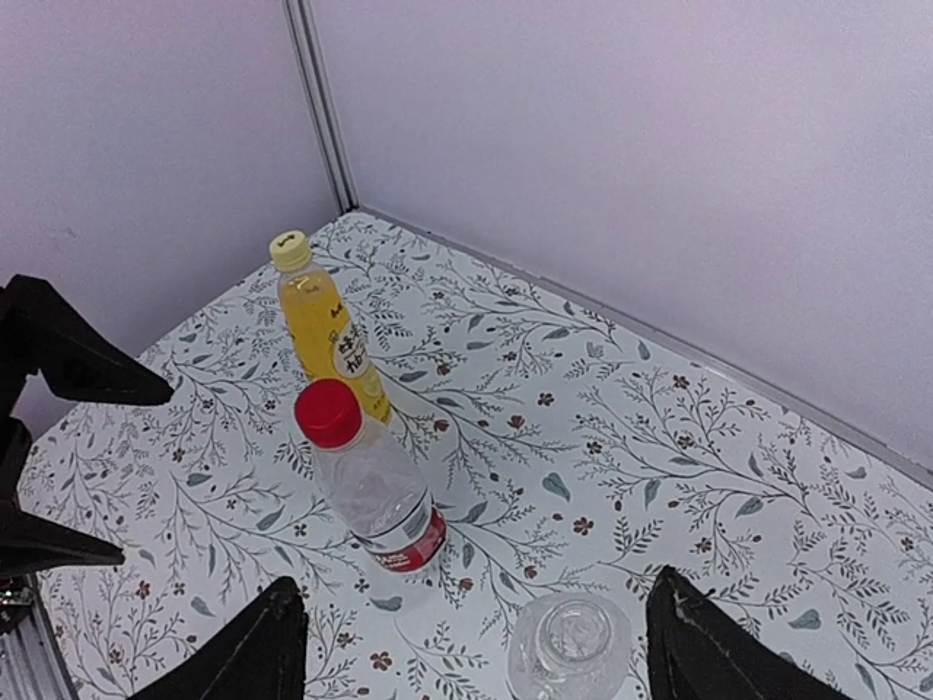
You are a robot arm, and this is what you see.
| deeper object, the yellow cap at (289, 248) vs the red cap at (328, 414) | yellow cap |
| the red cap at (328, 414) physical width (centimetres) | 3 |
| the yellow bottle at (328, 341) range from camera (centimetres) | 39 |
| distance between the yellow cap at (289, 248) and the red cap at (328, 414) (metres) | 0.17 |
